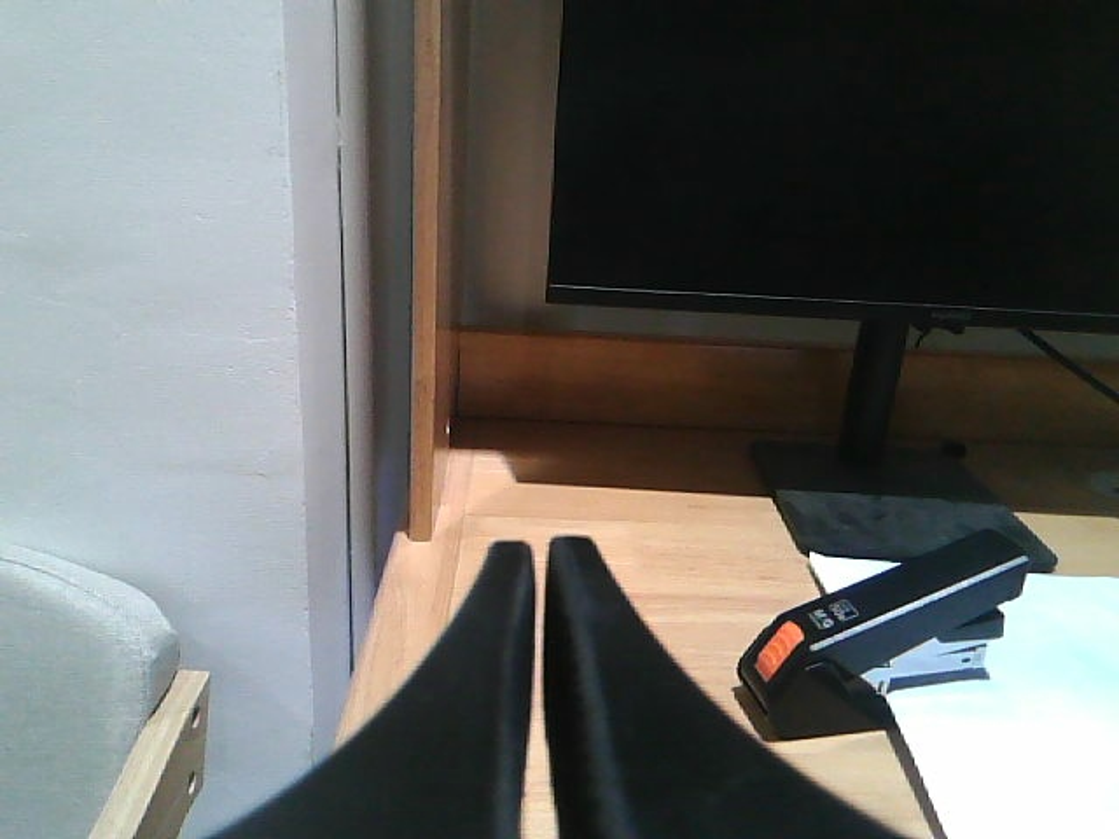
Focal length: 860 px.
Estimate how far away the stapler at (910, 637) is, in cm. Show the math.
Physical size ≈ 14.4 cm
Opposite edges: (756, 702), (1020, 591)
Apparent size = √((1020 - 756)² + (702 - 591)²) = 286 px
Distance from the camera = focal length × physical size / apparent size = 860 × 14.4 / 286 = 43.3 cm
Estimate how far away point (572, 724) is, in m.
0.079
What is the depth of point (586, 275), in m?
0.568
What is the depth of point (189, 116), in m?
0.476
